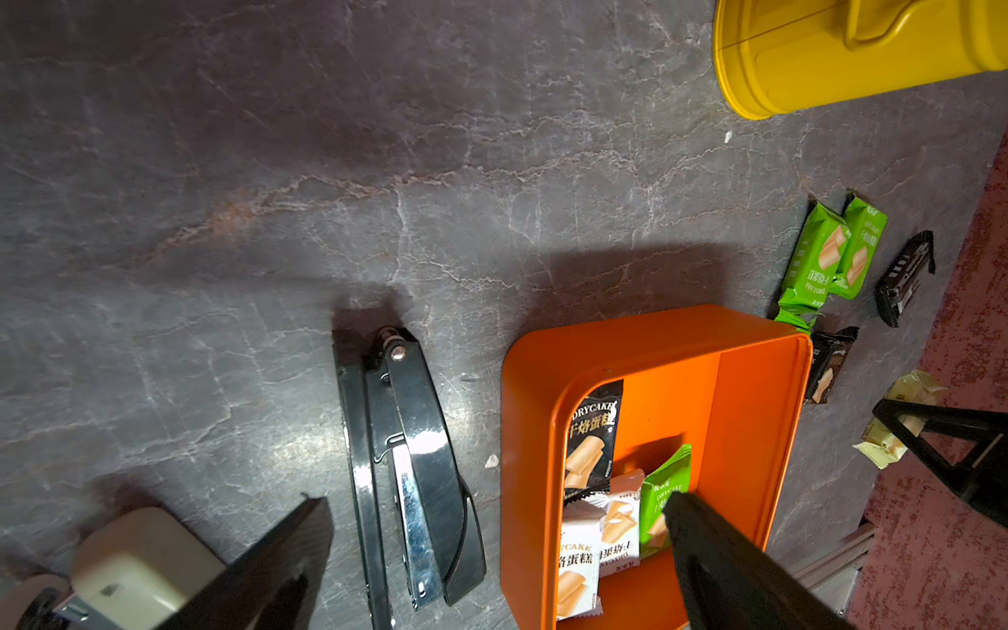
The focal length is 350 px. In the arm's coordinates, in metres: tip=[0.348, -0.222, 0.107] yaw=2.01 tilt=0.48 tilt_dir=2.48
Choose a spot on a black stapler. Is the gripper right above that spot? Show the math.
Black stapler: pixel (394, 418)
Where the gripper would land: (434, 397)
Offset right in the picture ≈ -0.017 m
Offset up in the picture ≈ -0.006 m
Picture right, in the arm's axes = (cos(yaw), sin(yaw)) = (cos(2.01), sin(2.01)) = (-0.425, 0.905)
Picture up, in the arm's axes = (-sin(yaw), cos(yaw)) = (-0.905, -0.425)
Move = offset right * picture right + offset up * picture up = -0.017 * (-0.425, 0.905) + (-0.006) * (-0.905, -0.425) = (0.013, -0.013) m
Goal = tip + move = (0.348, -0.222) + (0.013, -0.013) = (0.361, -0.235) m
Distance to move = sqrt(0.013^2 + (-0.013)^2) = 0.018 m
Lined up (within 0.02 m)? 0.018 < 0.02, so yes
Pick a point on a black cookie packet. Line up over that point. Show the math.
Black cookie packet: pixel (596, 416)
Where the gripper would land: (434, 397)
Offset right in the picture ≈ 0.085 m
Offset up in the picture ≈ -0.026 m
Picture right, in the arm's axes = (cos(yaw), sin(yaw)) = (cos(2.01), sin(2.01)) = (-0.425, 0.905)
Picture up, in the arm's axes = (-sin(yaw), cos(yaw)) = (-0.905, -0.425)
Move = offset right * picture right + offset up * picture up = 0.085 * (-0.425, 0.905) + (-0.026) * (-0.905, -0.425) = (-0.013, 0.088) m
Goal = tip + move = (0.348, -0.222) + (-0.013, 0.088) = (0.335, -0.134) m
Distance to move = sqrt((-0.013)^2 + 0.088^2) = 0.089 m
Already lined up (within 0.02 m)? 0.089 >= 0.02, so no
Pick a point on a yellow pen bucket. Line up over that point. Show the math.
Yellow pen bucket: pixel (799, 53)
Where the gripper would land: (434, 397)
Offset right in the picture ≈ 0.183 m
Offset up in the picture ≈ 0.143 m
Picture right, in the arm's axes = (cos(yaw), sin(yaw)) = (cos(2.01), sin(2.01)) = (-0.425, 0.905)
Picture up, in the arm's axes = (-sin(yaw), cos(yaw)) = (-0.905, -0.425)
Move = offset right * picture right + offset up * picture up = 0.183 * (-0.425, 0.905) + 0.143 * (-0.905, -0.425) = (-0.207, 0.105) m
Goal = tip + move = (0.348, -0.222) + (-0.207, 0.105) = (0.141, -0.117) m
Distance to move = sqrt((-0.207)^2 + 0.105^2) = 0.232 m
Already lined up (within 0.02 m)? 0.232 >= 0.02, so no
